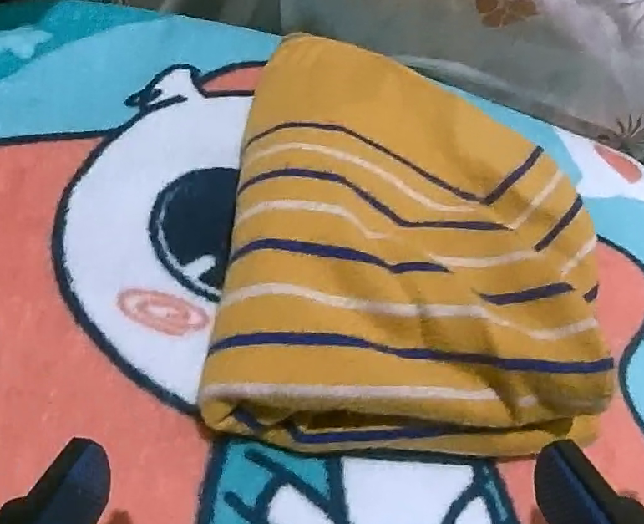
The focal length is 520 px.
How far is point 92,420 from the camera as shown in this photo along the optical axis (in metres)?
0.211

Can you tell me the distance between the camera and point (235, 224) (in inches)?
9.31

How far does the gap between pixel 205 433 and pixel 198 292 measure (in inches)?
2.94

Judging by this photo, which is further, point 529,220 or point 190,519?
point 529,220

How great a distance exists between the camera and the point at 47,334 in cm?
22.6

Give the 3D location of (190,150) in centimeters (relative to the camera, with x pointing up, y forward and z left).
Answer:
(7.0, 31.0, 8.2)

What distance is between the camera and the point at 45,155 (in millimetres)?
283

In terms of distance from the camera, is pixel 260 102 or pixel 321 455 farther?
pixel 260 102

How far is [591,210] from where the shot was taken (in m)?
0.389

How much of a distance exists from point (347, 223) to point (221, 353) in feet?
0.259

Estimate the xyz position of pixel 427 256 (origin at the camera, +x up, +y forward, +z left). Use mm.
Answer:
(3, 237, -49)

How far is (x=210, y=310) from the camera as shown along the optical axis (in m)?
0.258

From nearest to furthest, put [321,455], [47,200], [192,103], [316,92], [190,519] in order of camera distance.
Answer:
[190,519] < [321,455] < [47,200] < [316,92] < [192,103]

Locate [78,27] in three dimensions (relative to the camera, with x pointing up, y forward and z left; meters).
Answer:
(0.195, 0.356, 0.198)

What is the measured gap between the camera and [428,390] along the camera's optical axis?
20.8 cm

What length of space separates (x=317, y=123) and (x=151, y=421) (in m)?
0.173

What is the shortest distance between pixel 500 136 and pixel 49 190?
284mm

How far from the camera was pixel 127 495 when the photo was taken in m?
0.198

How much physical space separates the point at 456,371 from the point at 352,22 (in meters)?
0.308

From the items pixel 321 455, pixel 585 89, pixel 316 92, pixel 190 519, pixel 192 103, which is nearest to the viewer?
pixel 190 519

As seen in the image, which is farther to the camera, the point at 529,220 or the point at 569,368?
the point at 529,220

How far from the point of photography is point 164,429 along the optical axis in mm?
219

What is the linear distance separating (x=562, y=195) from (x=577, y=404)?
0.133 meters
